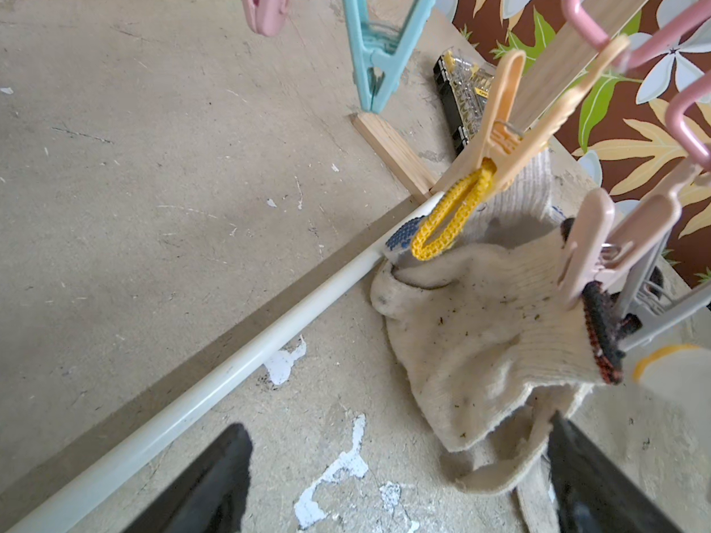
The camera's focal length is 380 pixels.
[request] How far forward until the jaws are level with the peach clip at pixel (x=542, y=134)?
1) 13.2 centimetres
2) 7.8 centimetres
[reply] 2
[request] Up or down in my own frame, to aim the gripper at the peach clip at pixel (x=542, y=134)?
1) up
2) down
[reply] 1
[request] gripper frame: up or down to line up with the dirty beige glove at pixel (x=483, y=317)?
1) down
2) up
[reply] 1
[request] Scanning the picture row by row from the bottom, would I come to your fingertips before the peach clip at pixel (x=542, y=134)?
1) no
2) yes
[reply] 2
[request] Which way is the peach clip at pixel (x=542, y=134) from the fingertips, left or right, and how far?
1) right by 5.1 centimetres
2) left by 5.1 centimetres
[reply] 1
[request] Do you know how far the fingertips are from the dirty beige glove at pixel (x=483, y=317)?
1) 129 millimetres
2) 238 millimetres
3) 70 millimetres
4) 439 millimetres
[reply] 1
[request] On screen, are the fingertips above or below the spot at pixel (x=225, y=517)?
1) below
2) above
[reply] 2
